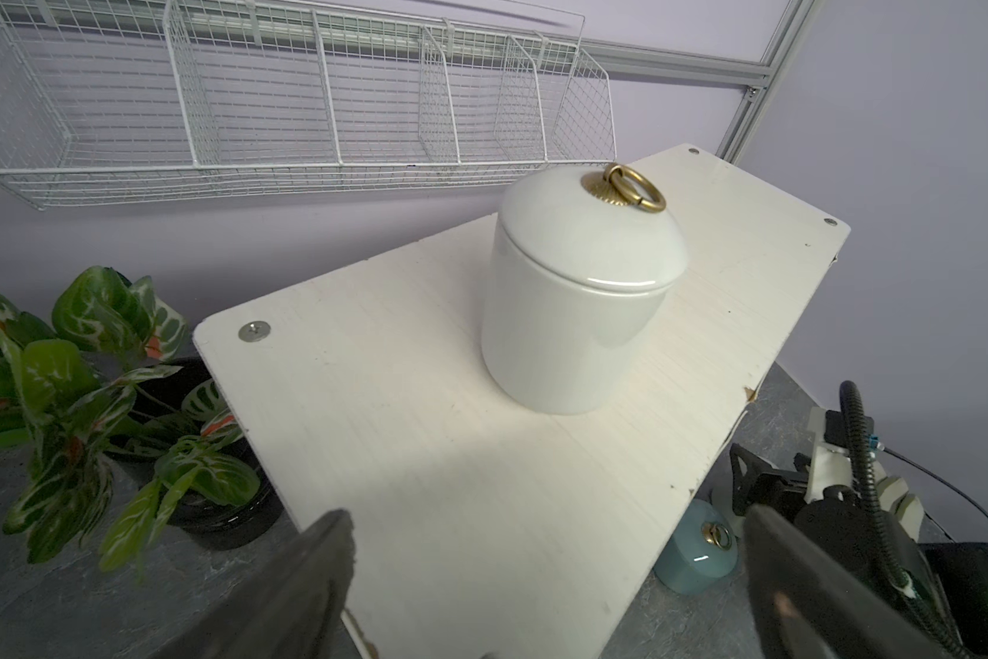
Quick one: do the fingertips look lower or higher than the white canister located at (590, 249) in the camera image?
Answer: lower
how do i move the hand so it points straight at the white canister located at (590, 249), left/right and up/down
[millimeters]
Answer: 17 mm to the right, 45 mm up
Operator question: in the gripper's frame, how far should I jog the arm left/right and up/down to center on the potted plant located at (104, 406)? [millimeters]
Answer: 259 mm to the left, 68 mm down
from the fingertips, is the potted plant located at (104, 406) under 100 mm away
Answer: nope
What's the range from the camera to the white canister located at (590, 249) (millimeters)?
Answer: around 130 mm
